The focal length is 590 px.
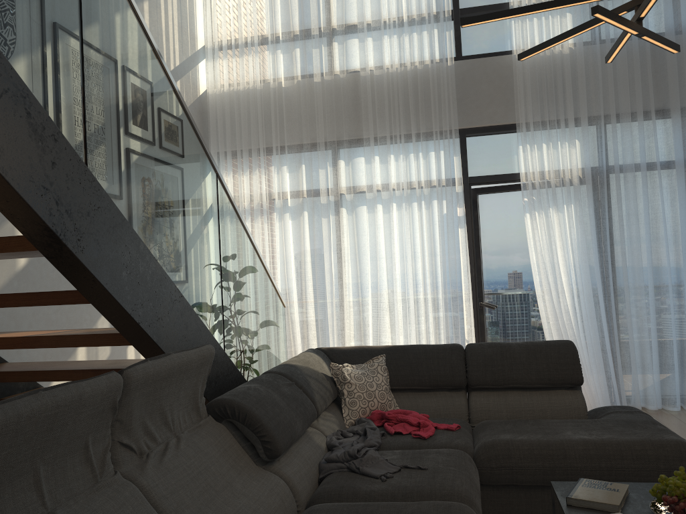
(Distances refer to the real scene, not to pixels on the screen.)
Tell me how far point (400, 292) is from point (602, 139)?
6.88ft

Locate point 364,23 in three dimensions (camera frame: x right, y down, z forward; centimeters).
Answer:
(20, -209, 533)

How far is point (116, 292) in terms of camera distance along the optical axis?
6.31 ft

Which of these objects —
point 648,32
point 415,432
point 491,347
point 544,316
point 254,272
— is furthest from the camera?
point 544,316

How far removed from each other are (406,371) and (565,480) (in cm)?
113

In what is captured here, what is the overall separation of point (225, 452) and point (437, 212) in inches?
141

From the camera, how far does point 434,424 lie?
3040 millimetres

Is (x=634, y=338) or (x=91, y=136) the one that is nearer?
(x=91, y=136)

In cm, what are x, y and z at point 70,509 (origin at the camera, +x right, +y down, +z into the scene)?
(-66, 61, 143)

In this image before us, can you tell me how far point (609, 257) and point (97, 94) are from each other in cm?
424

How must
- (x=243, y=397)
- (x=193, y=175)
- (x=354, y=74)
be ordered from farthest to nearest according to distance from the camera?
(x=354, y=74) > (x=193, y=175) > (x=243, y=397)

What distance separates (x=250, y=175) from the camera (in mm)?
5508

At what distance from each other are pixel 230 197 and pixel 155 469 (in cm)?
159

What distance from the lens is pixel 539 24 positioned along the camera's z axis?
503 cm

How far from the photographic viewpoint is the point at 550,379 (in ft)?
11.1

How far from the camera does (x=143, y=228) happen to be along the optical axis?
2193 mm

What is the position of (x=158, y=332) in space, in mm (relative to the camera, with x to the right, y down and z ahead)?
(-675, 278, 2174)

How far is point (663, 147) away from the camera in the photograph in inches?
195

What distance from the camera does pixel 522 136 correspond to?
16.5ft

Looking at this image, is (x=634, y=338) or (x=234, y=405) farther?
(x=634, y=338)

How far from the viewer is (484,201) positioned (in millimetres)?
5554

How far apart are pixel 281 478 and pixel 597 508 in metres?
1.15

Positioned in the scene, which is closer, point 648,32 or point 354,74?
point 648,32
